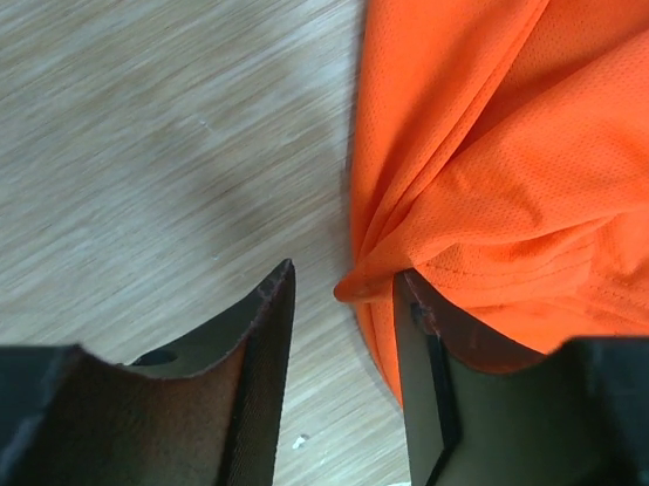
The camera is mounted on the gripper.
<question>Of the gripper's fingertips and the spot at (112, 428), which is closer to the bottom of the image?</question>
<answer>the spot at (112, 428)</answer>
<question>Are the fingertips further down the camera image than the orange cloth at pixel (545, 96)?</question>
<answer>yes</answer>
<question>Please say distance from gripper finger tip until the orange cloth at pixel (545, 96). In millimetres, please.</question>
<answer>81</answer>
